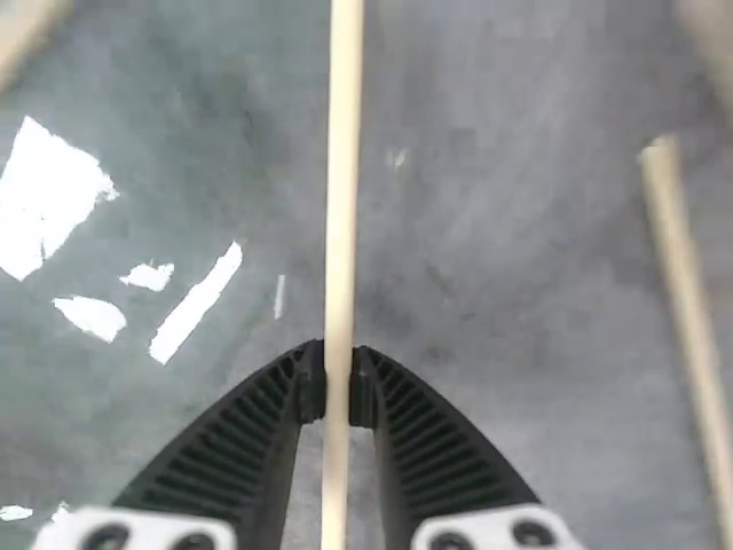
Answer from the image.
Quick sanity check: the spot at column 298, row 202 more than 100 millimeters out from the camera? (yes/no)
yes
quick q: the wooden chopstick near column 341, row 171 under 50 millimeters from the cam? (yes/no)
no
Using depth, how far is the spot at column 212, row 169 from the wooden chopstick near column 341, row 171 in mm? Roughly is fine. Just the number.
43
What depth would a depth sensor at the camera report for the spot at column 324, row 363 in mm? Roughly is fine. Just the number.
124
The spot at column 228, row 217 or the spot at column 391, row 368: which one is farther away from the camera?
spot at column 228, row 217
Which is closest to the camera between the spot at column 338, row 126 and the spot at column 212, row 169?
spot at column 338, row 126
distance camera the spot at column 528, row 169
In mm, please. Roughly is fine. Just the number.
140
